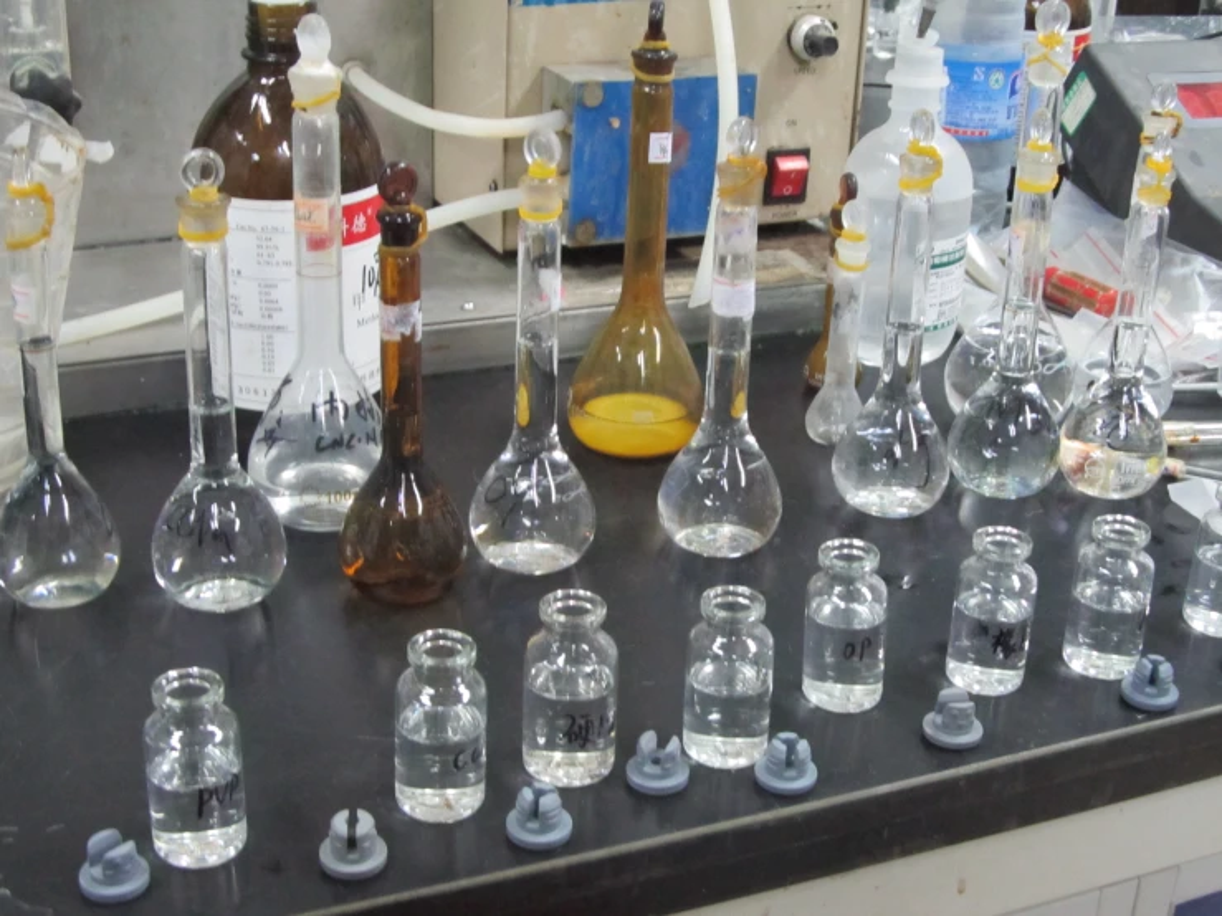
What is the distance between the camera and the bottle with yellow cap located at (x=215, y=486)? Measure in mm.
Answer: 740 millimetres
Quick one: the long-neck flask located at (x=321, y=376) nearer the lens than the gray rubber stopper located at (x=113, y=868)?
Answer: Nope
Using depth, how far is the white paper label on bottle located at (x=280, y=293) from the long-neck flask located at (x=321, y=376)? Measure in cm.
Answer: 4.3 centimetres
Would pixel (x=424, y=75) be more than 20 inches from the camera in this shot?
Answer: Yep
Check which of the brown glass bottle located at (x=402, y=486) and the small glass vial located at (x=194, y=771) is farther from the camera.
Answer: The brown glass bottle
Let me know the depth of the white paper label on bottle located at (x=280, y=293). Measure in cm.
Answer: 82.3 centimetres
